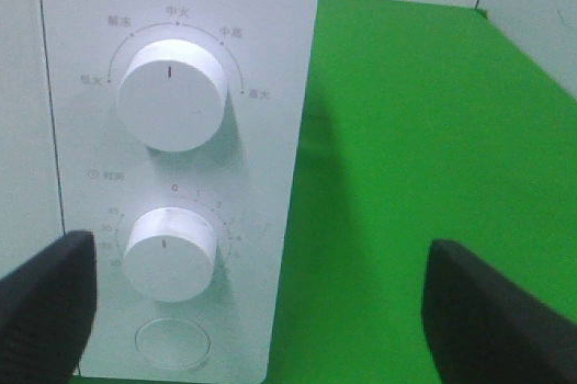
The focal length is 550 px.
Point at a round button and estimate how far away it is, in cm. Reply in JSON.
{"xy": [171, 342], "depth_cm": 25.5}
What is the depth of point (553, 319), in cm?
8.8
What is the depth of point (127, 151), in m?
0.207
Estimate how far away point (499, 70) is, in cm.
71.5
